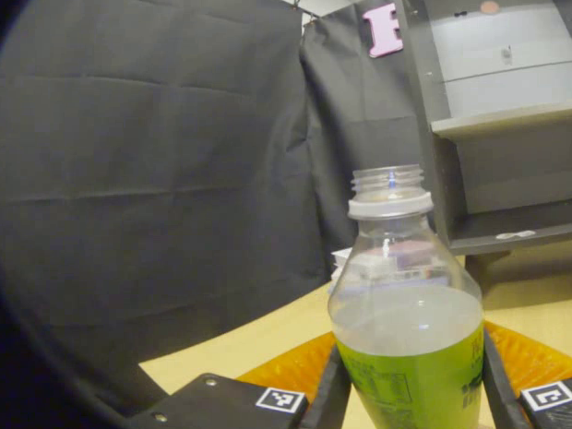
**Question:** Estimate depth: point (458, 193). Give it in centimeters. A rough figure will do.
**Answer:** 52cm

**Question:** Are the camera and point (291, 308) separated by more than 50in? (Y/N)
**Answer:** N

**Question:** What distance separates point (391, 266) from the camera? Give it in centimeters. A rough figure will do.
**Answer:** 10cm

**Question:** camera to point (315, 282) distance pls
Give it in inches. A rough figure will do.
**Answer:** 46in

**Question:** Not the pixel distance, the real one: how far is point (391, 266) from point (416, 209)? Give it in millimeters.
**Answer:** 25mm

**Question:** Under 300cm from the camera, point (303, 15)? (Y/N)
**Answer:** Y

